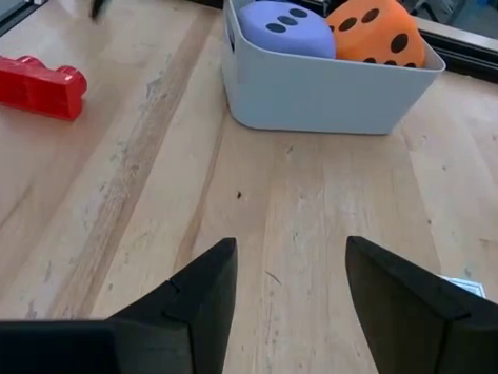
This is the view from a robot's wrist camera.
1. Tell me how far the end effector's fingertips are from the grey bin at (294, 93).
20.7 centimeters
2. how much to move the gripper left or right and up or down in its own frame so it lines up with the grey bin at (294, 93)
right: 2.0 centimeters / up: 3.3 centimeters
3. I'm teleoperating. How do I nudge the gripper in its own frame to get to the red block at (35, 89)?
left: 18.0 centimeters / up: 3.9 centimeters / forward: 17.2 centimeters
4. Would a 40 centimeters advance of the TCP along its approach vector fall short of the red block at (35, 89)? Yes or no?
no
